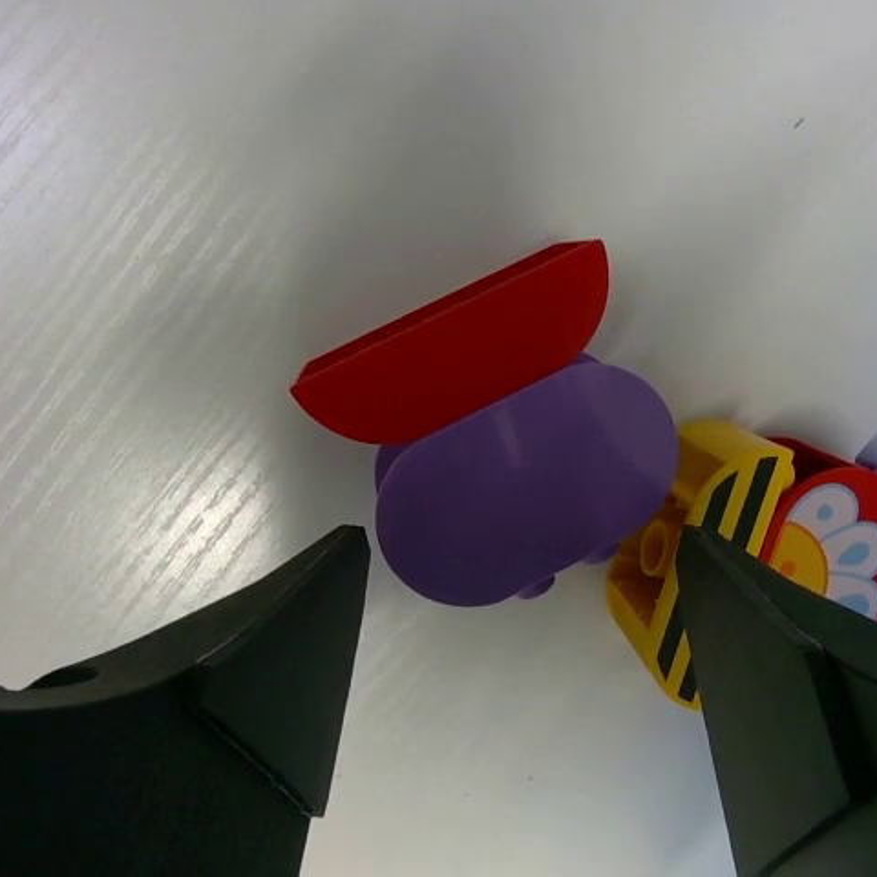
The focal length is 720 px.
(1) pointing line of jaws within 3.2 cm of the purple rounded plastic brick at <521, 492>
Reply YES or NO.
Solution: YES
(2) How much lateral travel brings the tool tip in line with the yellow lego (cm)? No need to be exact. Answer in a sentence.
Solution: The left-right offset of the yellow lego with respect to the end effector is 4 cm right.
